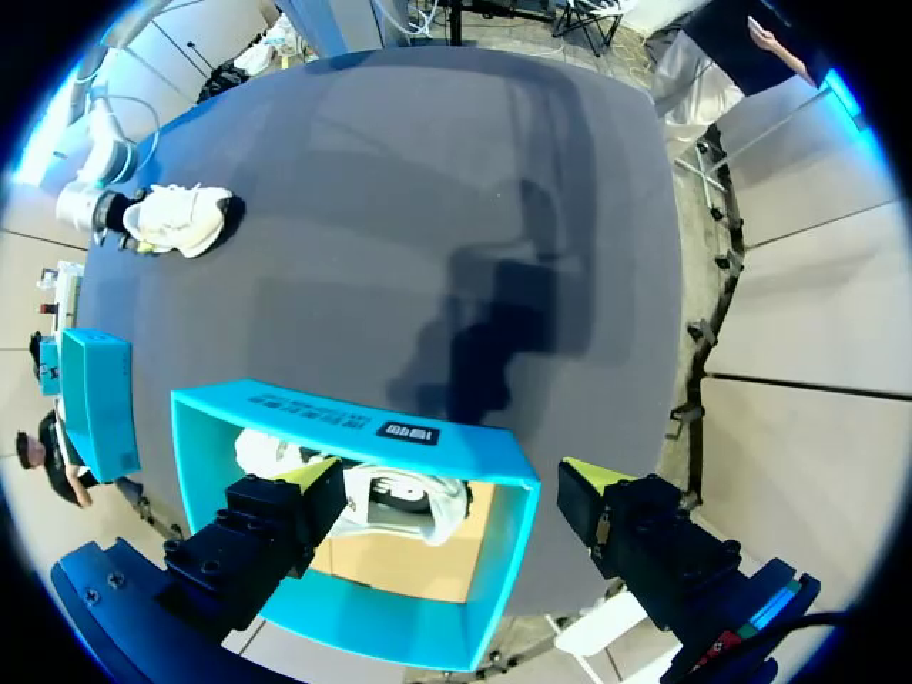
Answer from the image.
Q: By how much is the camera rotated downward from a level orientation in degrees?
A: 88
